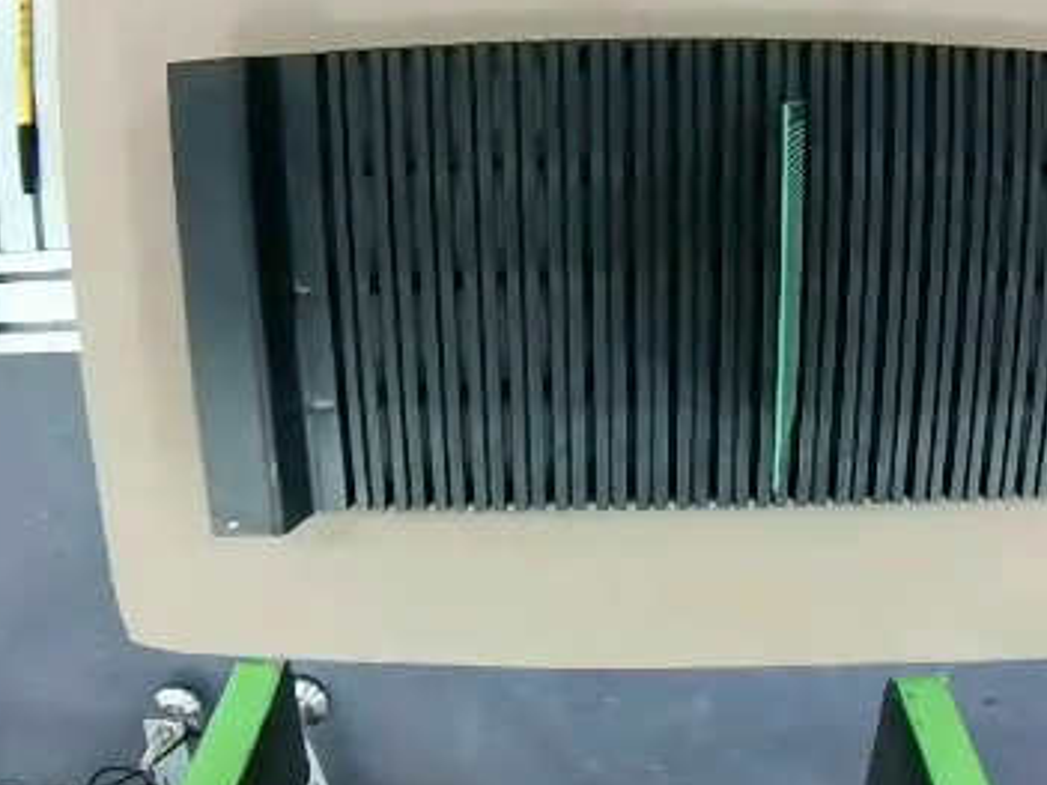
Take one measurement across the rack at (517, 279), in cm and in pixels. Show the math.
Physical span ~ 17.7 cm
Edges: (778, 39), (793, 502)
Span in pixels = sqrt((793 - 778)**2 + (502 - 39)**2) = 463 px
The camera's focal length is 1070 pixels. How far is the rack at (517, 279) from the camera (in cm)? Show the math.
Depth = focal length * physical span / span in pixels = 1070 * 17.7 / 463 = 40.9 cm
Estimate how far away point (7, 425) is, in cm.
139.6
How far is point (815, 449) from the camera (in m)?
0.406
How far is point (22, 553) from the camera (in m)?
1.449
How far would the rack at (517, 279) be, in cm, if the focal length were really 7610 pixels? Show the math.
Depth = focal length * physical span / span in pixels = 7610 * 17.7 / 463 = 290.9 cm
